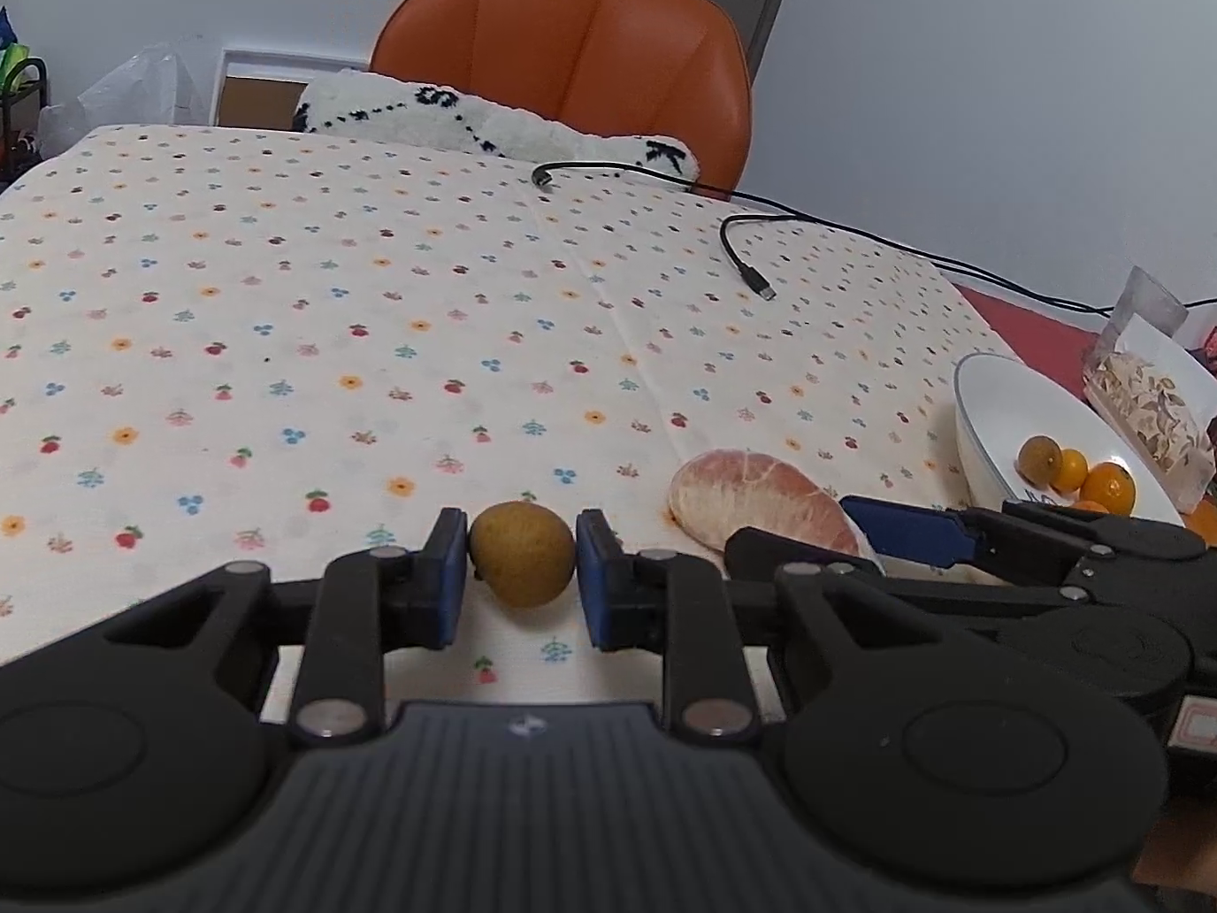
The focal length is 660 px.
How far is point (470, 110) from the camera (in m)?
0.714
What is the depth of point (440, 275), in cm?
29.9
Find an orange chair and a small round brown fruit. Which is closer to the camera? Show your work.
Orange chair: pixel (577, 35), depth ≈ 78.1 cm
Small round brown fruit: pixel (522, 550), depth ≈ 14.6 cm
Compare the depths: 14.6 < 78.1
Closer: small round brown fruit
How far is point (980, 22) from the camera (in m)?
0.885
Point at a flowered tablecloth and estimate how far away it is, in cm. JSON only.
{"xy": [268, 354], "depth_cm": 22.6}
